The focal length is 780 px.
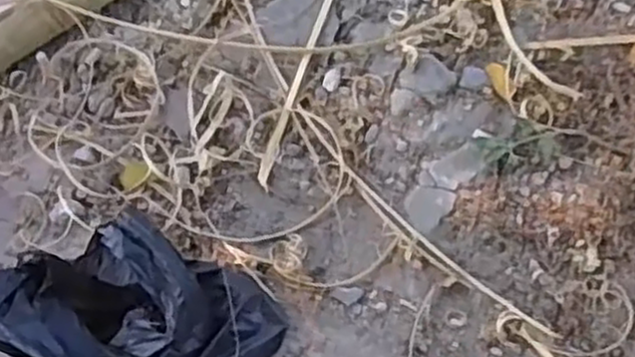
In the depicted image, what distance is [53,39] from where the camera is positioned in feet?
2.512

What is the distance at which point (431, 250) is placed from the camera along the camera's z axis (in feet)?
2.322

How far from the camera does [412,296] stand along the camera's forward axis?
69.4cm

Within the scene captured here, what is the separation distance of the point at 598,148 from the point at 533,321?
0.166 m

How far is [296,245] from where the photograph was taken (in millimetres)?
708

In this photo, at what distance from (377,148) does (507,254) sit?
5.98 inches

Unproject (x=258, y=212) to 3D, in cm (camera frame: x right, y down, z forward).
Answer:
(-5.5, 3.2, 72.0)

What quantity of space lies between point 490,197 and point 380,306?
14.2 centimetres

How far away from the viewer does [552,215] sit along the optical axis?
72.0 centimetres

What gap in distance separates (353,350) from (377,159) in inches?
7.12

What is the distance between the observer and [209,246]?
0.707m

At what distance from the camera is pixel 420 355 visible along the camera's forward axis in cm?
67.6

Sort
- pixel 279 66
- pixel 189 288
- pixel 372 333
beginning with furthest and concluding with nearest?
pixel 279 66, pixel 372 333, pixel 189 288

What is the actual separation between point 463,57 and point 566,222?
0.180 m

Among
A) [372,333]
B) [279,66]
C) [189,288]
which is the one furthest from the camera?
[279,66]

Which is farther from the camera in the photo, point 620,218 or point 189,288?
point 620,218

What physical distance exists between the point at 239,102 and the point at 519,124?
0.846 ft

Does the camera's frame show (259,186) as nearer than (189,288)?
No

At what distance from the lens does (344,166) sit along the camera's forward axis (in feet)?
2.408

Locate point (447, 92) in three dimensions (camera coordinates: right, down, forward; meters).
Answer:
(0.119, -0.079, 0.749)

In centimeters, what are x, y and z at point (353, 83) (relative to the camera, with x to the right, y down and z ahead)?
(3.3, -9.0, 75.4)

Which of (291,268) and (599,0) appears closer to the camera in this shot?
(291,268)

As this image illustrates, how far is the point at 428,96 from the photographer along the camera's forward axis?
748mm
